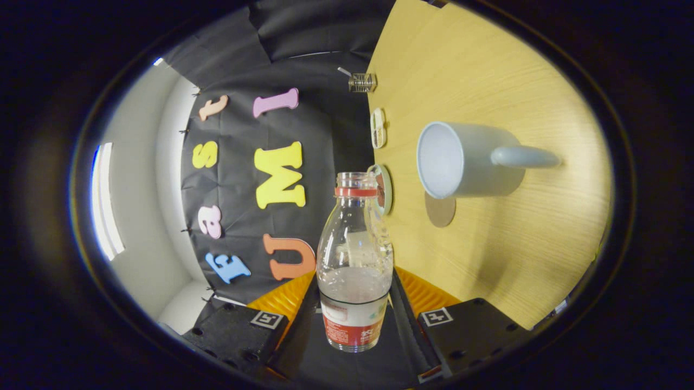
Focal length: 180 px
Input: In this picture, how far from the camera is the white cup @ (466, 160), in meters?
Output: Roughly 0.114 m.
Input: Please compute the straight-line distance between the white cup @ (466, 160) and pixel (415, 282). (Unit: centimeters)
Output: Roughly 11.3 cm.
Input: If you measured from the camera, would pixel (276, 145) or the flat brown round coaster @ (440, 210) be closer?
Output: The flat brown round coaster @ (440, 210).
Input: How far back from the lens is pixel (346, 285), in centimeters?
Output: Roughly 9.9 cm.
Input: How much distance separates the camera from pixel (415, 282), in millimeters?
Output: Roughly 105 mm.
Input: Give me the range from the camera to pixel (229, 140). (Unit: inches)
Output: Roughly 31.2 in.
